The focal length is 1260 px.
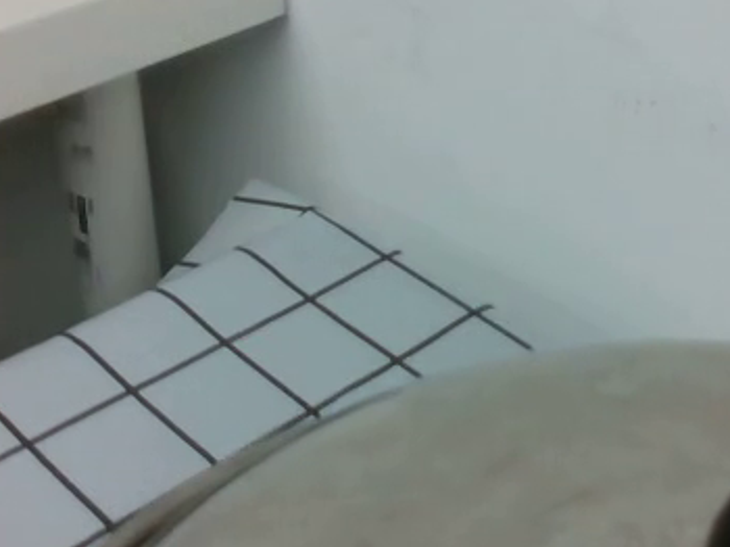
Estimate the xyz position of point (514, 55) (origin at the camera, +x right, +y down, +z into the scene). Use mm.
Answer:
(52, -75, 443)

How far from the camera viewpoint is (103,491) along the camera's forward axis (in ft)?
1.231

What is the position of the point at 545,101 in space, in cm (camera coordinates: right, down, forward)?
(6.2, -5.9, 43.9)

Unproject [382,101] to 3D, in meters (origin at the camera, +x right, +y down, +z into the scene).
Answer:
(0.007, -0.067, 0.500)

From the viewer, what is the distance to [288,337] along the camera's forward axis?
435 millimetres

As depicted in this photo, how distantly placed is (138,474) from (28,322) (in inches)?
10.56

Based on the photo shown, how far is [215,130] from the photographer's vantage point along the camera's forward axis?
1.933 feet

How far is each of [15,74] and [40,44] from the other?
14 mm

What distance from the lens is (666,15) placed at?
0.393m

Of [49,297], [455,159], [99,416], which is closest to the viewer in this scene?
[99,416]

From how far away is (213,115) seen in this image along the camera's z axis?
23.05 inches

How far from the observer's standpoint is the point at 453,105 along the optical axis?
18.62 inches

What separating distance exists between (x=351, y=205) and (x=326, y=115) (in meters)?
0.038

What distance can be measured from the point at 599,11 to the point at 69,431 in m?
0.214

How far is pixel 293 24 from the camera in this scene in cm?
52.3

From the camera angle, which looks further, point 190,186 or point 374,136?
point 190,186

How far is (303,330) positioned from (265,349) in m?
0.016

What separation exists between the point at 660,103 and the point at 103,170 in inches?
9.83

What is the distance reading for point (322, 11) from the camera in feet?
1.662

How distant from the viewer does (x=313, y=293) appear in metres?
0.455

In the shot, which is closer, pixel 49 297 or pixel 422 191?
pixel 422 191

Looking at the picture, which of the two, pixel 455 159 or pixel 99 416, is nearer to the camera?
pixel 99 416

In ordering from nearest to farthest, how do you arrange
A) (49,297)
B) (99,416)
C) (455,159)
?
1. (99,416)
2. (455,159)
3. (49,297)
